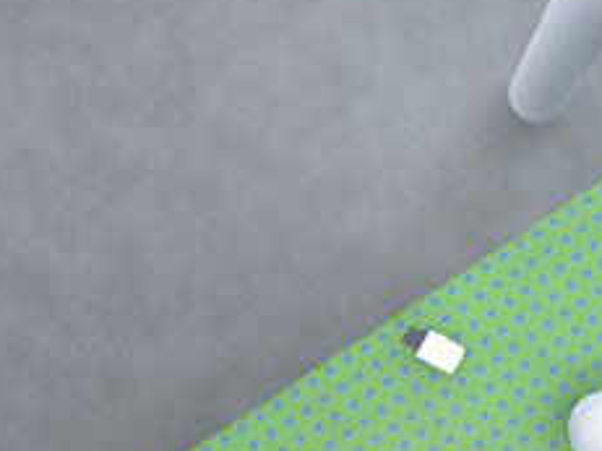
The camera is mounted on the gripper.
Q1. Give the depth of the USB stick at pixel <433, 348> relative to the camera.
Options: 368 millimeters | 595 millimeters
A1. 368 millimeters

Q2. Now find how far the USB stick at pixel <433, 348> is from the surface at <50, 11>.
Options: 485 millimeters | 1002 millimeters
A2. 1002 millimeters

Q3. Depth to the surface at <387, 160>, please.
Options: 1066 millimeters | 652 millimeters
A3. 1066 millimeters

